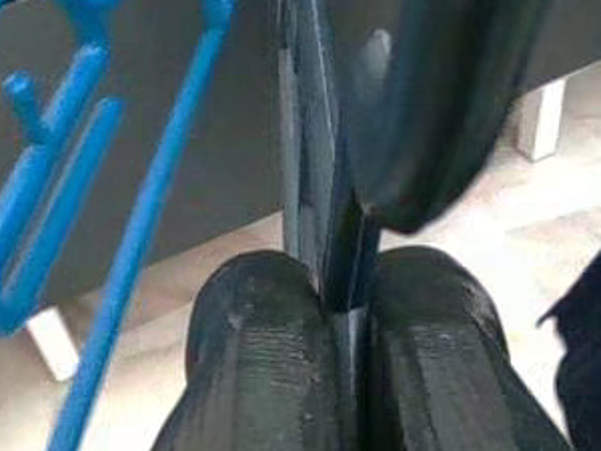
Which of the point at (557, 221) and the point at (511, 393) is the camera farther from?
The point at (557, 221).

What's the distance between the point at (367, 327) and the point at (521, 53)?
About 0.033 m.

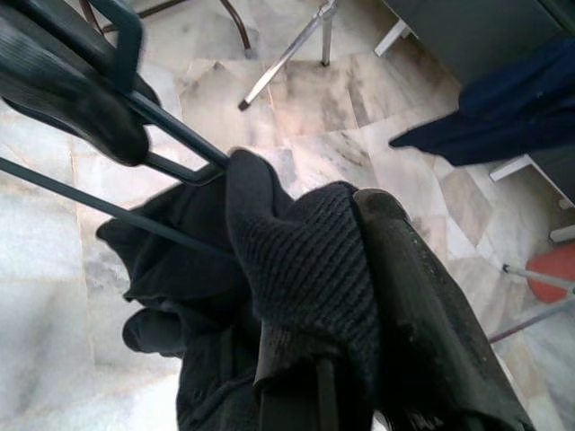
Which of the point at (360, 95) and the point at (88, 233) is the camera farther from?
The point at (360, 95).

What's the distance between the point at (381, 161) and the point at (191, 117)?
About 0.666 m.

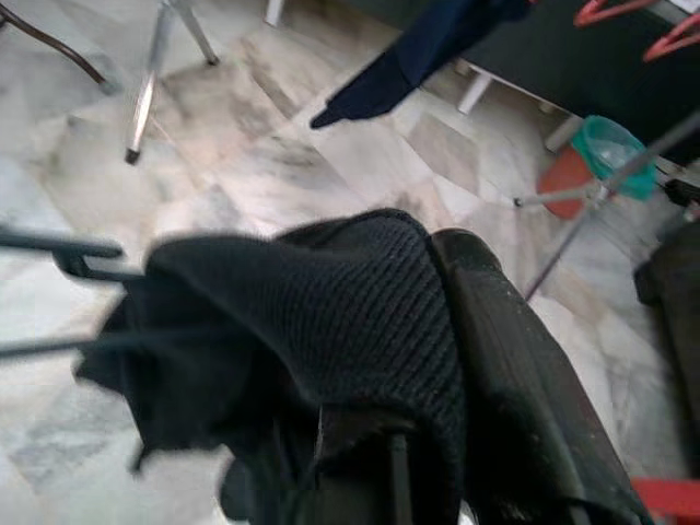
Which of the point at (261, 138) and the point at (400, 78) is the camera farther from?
The point at (261, 138).

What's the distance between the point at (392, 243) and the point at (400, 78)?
About 0.839 m.

